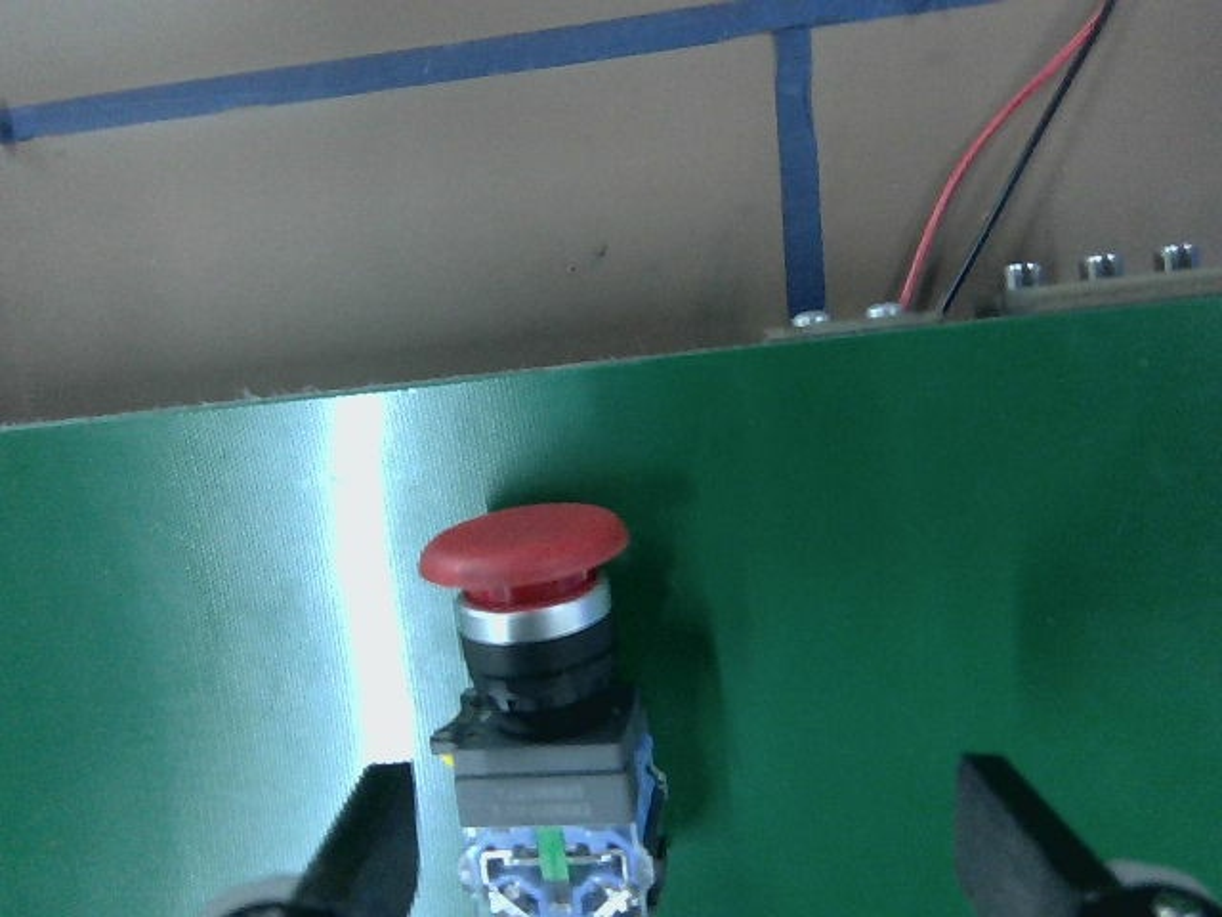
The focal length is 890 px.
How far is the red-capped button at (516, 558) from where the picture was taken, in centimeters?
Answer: 15.8
